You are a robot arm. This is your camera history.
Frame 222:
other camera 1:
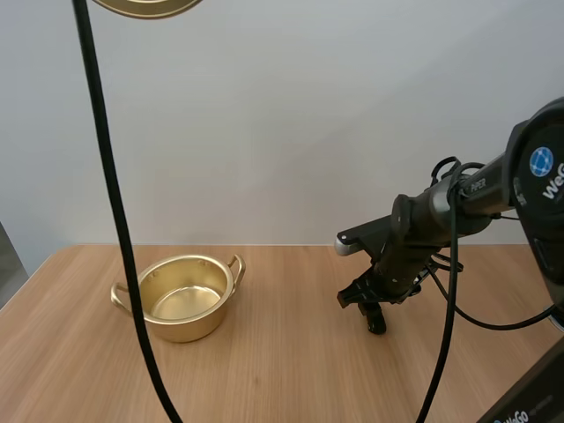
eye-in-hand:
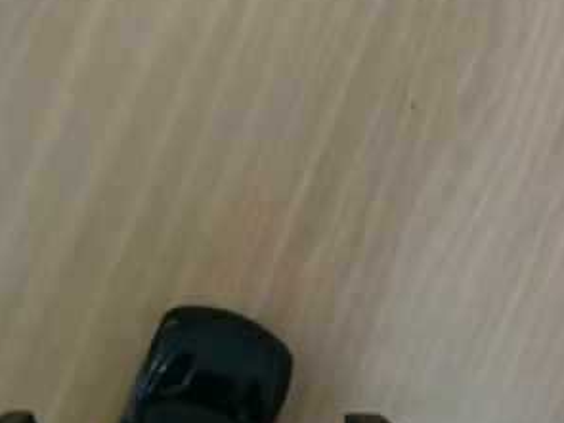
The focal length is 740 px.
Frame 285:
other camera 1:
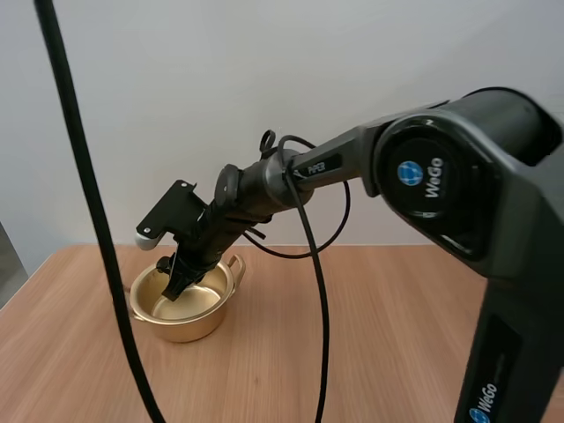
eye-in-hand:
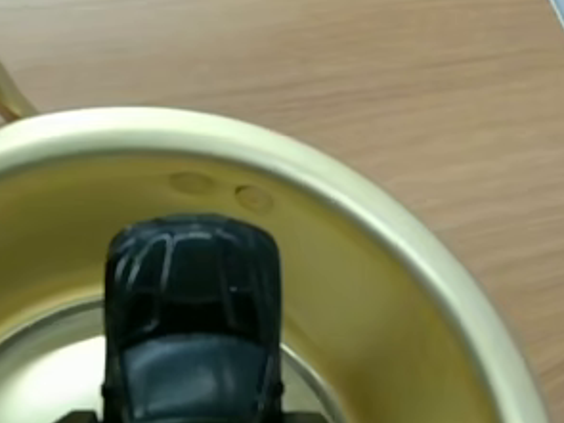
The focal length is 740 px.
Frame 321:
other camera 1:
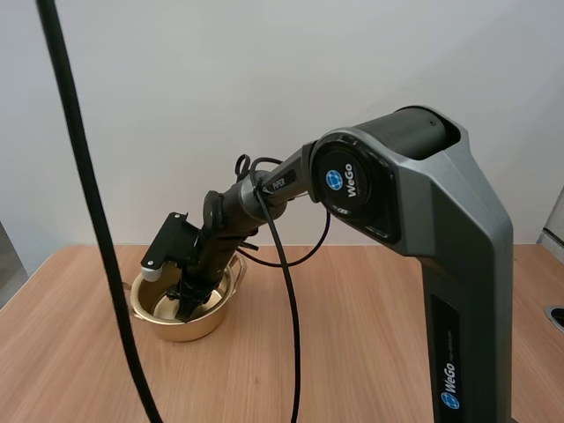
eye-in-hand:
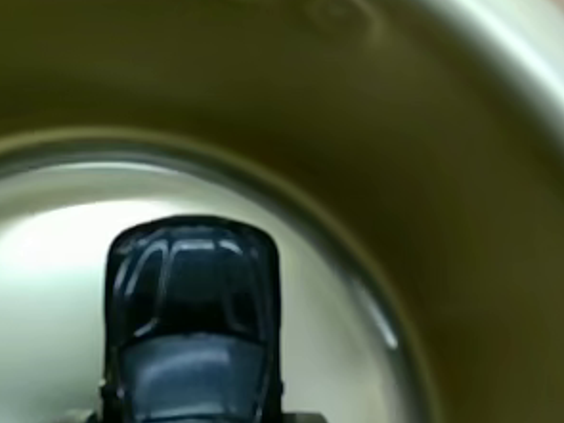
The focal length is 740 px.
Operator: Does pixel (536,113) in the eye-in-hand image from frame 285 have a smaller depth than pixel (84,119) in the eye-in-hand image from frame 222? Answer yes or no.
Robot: No.
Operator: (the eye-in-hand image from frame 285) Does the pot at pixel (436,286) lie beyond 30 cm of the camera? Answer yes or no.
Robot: No.
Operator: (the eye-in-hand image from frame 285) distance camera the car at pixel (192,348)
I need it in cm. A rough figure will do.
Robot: 11
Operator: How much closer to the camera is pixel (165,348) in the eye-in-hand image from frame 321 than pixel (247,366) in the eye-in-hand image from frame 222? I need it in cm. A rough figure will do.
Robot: 3
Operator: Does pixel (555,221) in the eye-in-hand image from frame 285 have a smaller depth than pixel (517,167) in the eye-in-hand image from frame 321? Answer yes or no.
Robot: No.
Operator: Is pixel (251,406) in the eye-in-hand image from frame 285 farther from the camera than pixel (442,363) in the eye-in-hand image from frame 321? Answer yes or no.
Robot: No.
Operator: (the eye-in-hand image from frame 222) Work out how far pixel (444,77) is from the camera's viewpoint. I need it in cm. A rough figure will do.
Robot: 16
